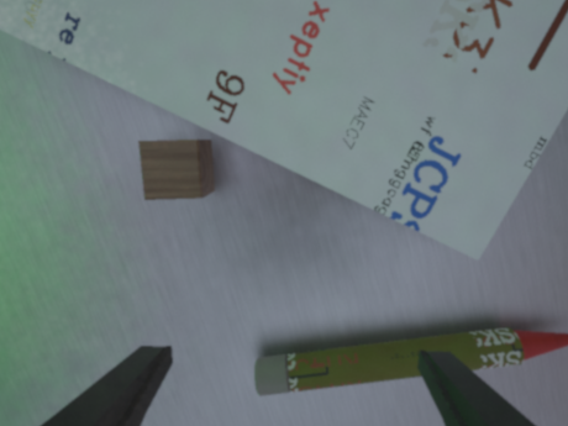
What forward distance along the gripper's pointing direction separates the fingertips from the book? (Unit: centimetres) Answer in a sentence. -> The approach depth from the fingertips to the book is about 4.2 cm.
Fingertips to the marker: how far? (Unit: centimetres) Tell me briefly. -> The marker sits 6.3 cm from the gripper's fingertips.
I need the offset from my fingertips to the cube along my own left/right, up/down and forward/back axes. (Unit: centimetres) Answer in a sentence. -> The displacement from the fingertips to the cube in the end-effector frame is 4.0 cm left, 4.7 cm up and 3.4 cm forward.
Move the end effector until it points at the book — how far in each direction, sideways and vertical? (Unit: centimetres) Answer in a sentence. -> To face the book head-on, the hand should translate 1.7 cm right and 8.9 cm up.
Fingertips to the point at column 241, row 230, what's the distance? (Unit: centimetres) Answer in a sentence. -> The point at column 241, row 230 sits 6.0 cm from the gripper's fingertips.
Aligning with the point at column 213, row 395. Lateral correction? Vertical correction? (Unit: centimetres) Answer in a sentence. -> You point straight at the point at column 213, row 395 after moving 3.7 cm left and 5.5 cm down.
By how much should the gripper move forward to bring its tips level with the point at column 213, row 395? (Unit: centimetres) Answer in a sentence. -> Measured along the approach axis, the fingertips are short of the point at column 213, row 395 by 4.9 cm.
